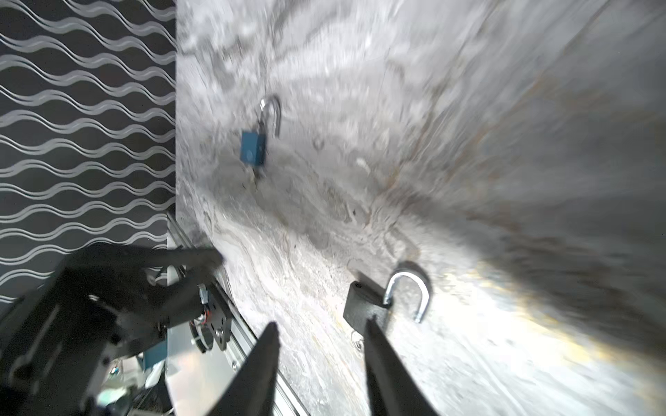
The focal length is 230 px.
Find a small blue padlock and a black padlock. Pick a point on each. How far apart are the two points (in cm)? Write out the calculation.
Small blue padlock: at (253, 139), depth ≈ 25.9 cm
Black padlock: at (364, 305), depth ≈ 17.2 cm
Offset across the image ≈ 17.4 cm
Depth offset = 25.9 - 17.2 = 8.7 cm
Total distance = √(offset across the image² + depth offset²) = √(17.4² + 8.7²) = 19.5 cm
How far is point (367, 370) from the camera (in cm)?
9.0
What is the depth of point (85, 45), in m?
0.442
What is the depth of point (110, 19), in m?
0.454
